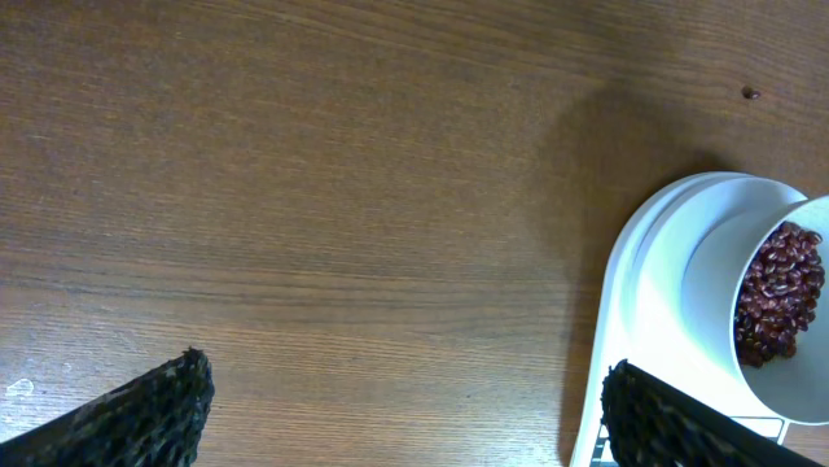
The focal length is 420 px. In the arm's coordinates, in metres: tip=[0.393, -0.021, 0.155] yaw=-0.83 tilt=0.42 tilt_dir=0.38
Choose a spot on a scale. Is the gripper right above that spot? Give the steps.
Scale: at (643, 335)
Spot straight below the gripper: (372, 271)
Error right in the image ≈ 0.162 m
Error up in the image ≈ -0.035 m
Image right, in the arm's axes = (cos(yaw), sin(yaw)) = (cos(-0.83), sin(-0.83)) = (0.675, -0.738)
Image up, in the arm's axes = (-sin(yaw), cos(yaw)) = (0.738, 0.675)
Move = error right × image right + error up × image up = 0.162 × (0.675, -0.738) + (-0.035) × (0.738, 0.675) = (0.084, -0.143) m
New position = tip + move = (0.393, -0.021) + (0.084, -0.143) = (0.477, -0.164) m
Distance to move = √(0.084² + (-0.143)²) = 0.166 m
Lined up (within 0.02 m)? 0.166 ≥ 0.02, so no
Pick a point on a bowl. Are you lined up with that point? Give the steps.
Bowl: at (790, 383)
Spot straight below the gripper: (372, 271)
Error right in the image ≈ 0.241 m
Error up in the image ≈ -0.060 m
Image right, in the arm's axes = (cos(yaw), sin(yaw)) = (cos(-0.83), sin(-0.83)) = (0.675, -0.738)
Image up, in the arm's axes = (-sin(yaw), cos(yaw)) = (0.738, 0.675)
Move = error right × image right + error up × image up = 0.241 × (0.675, -0.738) + (-0.060) × (0.738, 0.675) = (0.118, -0.218) m
New position = tip + move = (0.393, -0.021) + (0.118, -0.218) = (0.511, -0.239) m
Distance to move = √(0.118² + (-0.218)²) = 0.248 m
Lined up (within 0.02 m)? 0.248 ≥ 0.02, so no
